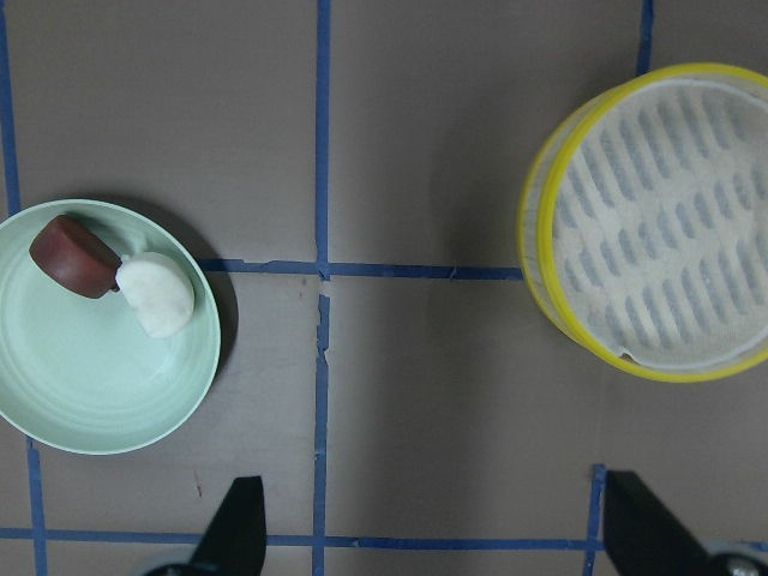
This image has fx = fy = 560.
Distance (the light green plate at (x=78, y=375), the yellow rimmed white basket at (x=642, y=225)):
18.3 inches
